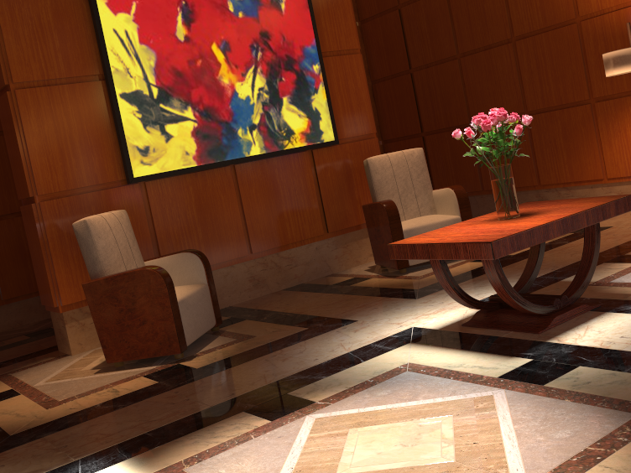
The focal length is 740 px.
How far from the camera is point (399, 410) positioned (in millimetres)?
3015

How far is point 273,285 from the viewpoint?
6.33 meters

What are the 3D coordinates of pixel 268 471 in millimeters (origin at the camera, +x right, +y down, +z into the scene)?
(-165, 833, 2675)

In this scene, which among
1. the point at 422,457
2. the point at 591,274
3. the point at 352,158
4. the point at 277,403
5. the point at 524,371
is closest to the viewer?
the point at 422,457

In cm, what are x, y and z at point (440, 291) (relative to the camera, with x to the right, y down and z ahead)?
(85, 37, 508)

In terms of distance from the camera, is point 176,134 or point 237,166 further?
point 237,166

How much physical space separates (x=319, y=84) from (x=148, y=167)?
180 cm

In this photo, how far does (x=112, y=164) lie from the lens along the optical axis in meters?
5.51

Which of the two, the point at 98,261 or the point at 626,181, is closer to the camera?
the point at 98,261

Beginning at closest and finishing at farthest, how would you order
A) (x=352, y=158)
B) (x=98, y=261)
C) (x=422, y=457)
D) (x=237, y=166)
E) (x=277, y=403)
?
(x=422, y=457), (x=277, y=403), (x=98, y=261), (x=237, y=166), (x=352, y=158)

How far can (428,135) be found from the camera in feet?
30.1

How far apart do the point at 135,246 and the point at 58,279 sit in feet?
2.15

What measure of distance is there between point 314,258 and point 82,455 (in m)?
3.57

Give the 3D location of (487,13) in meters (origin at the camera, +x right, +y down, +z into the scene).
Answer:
(1.88, -2.43, 8.01)

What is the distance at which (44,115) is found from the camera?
524cm

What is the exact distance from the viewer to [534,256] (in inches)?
170

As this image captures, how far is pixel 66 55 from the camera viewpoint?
533cm

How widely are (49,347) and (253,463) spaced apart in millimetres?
3582

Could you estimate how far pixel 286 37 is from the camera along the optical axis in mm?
6344

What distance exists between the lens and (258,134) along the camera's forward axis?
617cm

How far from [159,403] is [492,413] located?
1.74 metres

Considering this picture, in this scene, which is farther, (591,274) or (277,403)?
(591,274)

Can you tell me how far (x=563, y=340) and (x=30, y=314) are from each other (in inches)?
216
